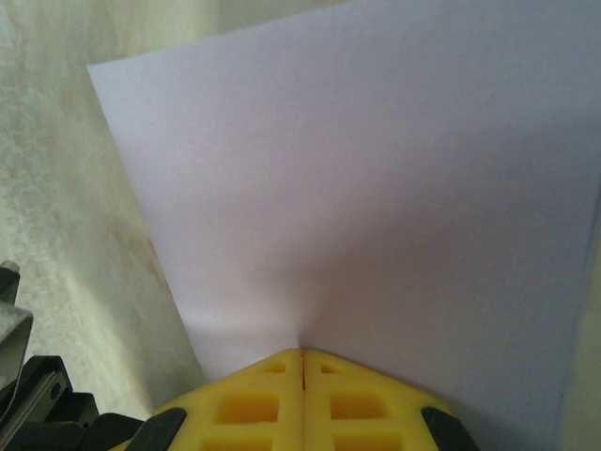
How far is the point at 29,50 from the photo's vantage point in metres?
0.208

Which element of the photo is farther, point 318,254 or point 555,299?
point 318,254

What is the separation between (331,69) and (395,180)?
25 millimetres

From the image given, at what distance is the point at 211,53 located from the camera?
97 millimetres

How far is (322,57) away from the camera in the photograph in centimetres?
7.3

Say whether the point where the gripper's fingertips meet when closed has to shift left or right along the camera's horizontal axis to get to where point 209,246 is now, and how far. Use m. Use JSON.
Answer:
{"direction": "left", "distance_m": 0.029}

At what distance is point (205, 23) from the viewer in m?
0.097

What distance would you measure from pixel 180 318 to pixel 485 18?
0.130 meters

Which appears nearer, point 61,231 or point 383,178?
point 383,178

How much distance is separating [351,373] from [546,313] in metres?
0.038

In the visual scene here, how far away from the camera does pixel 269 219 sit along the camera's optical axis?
0.309 feet

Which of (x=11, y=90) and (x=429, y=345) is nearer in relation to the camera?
(x=429, y=345)

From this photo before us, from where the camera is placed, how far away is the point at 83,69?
0.160 m

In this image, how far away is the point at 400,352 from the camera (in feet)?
0.250

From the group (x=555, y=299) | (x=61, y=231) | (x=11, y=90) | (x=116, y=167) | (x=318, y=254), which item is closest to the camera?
(x=555, y=299)

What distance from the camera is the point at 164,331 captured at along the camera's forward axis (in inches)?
6.03

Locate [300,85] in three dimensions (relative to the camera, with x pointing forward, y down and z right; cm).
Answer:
(7.8, -3.1, 0.0)

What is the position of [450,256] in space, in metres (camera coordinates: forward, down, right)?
(0.065, 0.005, 0.027)

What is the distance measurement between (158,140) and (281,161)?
0.060m

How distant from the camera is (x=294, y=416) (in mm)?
62

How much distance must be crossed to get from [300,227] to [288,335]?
0.101 feet

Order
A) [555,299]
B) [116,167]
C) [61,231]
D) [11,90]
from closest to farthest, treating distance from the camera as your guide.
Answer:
[555,299]
[116,167]
[61,231]
[11,90]

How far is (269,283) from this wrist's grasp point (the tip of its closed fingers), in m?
0.023

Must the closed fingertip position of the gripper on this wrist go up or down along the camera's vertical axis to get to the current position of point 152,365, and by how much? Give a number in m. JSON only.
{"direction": "down", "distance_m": 0.028}

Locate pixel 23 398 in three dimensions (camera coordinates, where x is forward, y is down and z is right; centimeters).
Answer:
(13.1, 6.1, -9.9)

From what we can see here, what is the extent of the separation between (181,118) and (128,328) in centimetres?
12.1

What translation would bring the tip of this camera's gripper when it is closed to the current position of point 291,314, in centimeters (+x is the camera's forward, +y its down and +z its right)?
(0.2, -1.3, -0.3)
